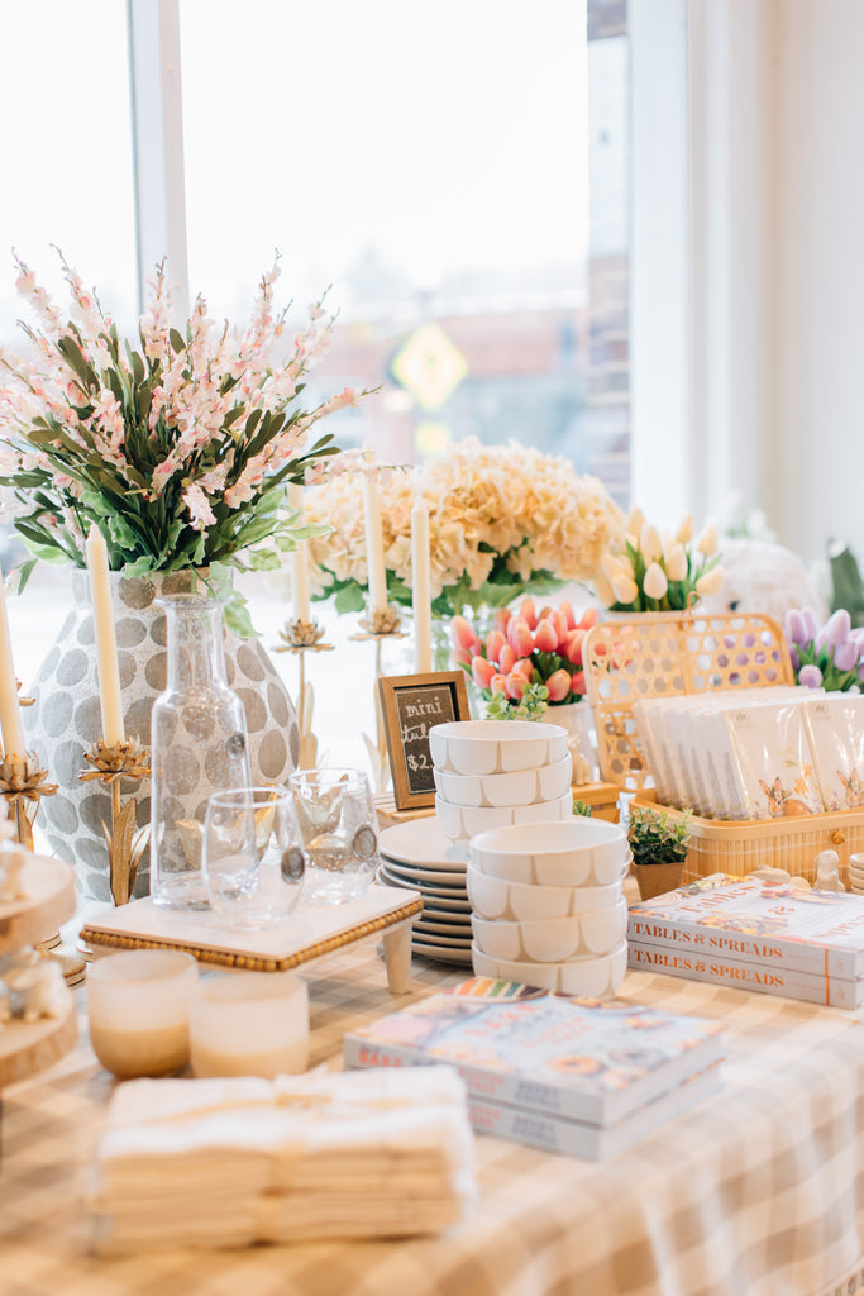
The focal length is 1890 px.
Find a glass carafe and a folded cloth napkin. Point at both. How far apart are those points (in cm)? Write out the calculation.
Glass carafe: pixel (192, 747), depth ≈ 165.1 cm
Folded cloth napkin: pixel (282, 1157), depth ≈ 128.4 cm
Gap in the image plane ≈ 28.1 cm
Depth gap = 165.1 - 128.4 = 36.7 cm
Straight-line distance = √(gap in the image plane² + depth gap²) = √(28.1² + 36.7²) = 46.2 cm
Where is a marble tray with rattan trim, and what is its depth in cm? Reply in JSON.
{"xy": [267, 943], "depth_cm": 151.5}
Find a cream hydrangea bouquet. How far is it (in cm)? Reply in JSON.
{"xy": [469, 527], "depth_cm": 225.4}
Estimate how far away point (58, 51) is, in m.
2.465
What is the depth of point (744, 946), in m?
1.649
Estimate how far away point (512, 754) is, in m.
1.695
